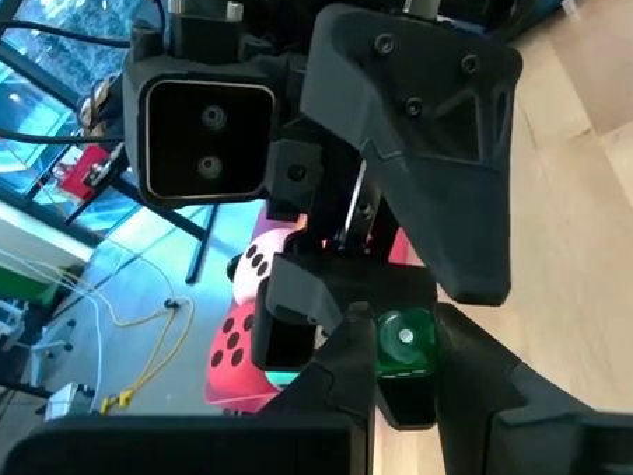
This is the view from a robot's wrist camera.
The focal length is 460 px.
What's the camera depth reading for the point at x=172, y=37? Tell me briefly. Estimated at 6.4 in.
Is the point at x=100, y=370 less than 270 in away from where the picture was taken? True or false? true
Please tell me the depth of the point at x=265, y=157 as seen from the camera. Tell me briefly. Roughly 7.0 in from the viewpoint.
